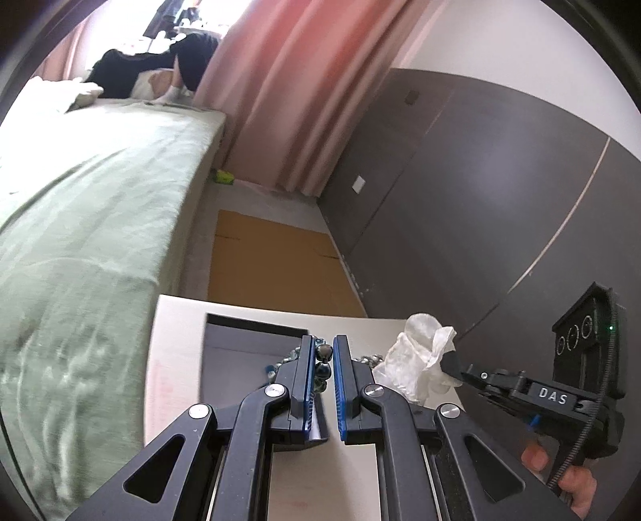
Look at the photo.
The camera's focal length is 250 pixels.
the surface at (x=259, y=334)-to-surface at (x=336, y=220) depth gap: 49.2 inches.
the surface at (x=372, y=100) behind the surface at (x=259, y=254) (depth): 7.4 inches.
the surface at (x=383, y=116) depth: 46.3 inches.
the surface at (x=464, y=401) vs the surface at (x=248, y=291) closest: The surface at (x=464, y=401).
